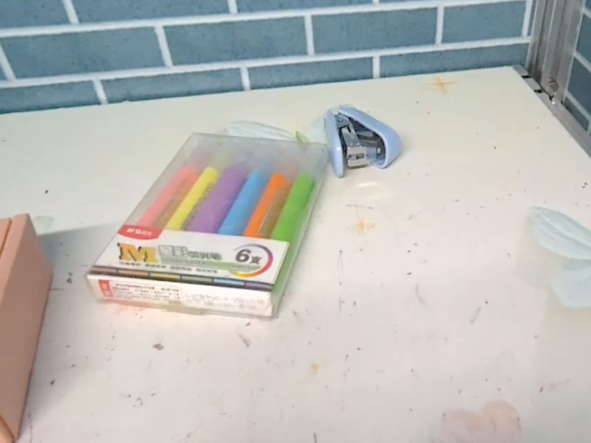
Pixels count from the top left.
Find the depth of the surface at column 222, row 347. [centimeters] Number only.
29.0
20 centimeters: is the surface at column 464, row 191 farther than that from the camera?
yes
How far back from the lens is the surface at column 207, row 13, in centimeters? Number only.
49.5
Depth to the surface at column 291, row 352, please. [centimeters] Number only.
28.2
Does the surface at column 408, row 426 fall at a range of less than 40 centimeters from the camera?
yes
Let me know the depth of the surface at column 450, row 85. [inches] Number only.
18.8
